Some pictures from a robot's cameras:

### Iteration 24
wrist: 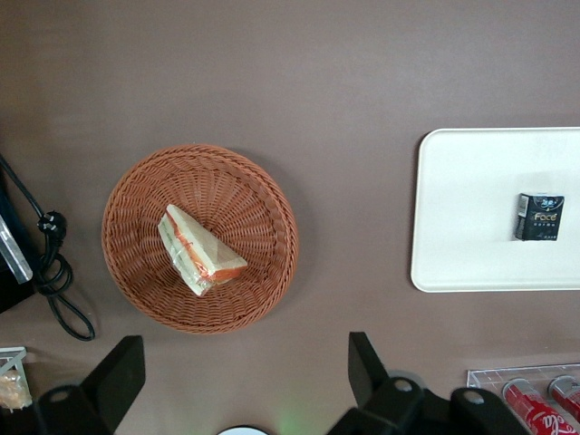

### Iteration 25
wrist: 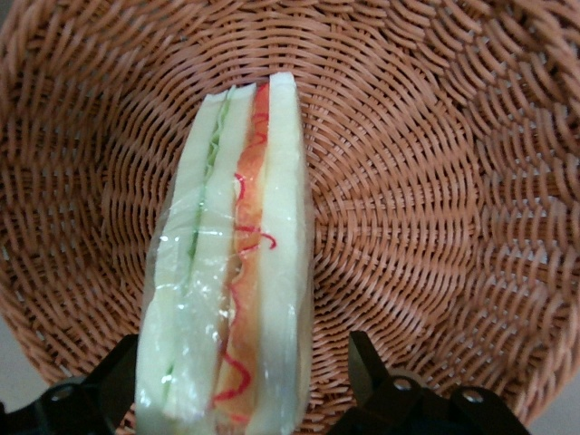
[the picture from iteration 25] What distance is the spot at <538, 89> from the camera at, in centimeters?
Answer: 14.0 cm
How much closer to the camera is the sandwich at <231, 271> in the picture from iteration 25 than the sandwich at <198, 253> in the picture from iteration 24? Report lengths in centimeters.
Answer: 35.9 cm
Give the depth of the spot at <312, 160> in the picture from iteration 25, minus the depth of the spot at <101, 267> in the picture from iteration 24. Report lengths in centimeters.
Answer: -39.8 cm
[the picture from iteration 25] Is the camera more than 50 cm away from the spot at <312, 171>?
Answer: no
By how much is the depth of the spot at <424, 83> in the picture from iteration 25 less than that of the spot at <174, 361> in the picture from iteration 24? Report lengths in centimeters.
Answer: 45.2 cm
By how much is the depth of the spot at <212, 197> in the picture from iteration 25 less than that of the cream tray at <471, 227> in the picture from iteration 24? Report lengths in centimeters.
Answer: 43.3 cm
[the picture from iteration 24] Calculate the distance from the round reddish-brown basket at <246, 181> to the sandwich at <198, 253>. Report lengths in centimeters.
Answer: 13.3 cm
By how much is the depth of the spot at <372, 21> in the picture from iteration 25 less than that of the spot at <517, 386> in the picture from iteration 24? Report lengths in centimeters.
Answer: 44.0 cm
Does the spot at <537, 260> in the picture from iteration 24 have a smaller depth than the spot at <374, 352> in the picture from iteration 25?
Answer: no
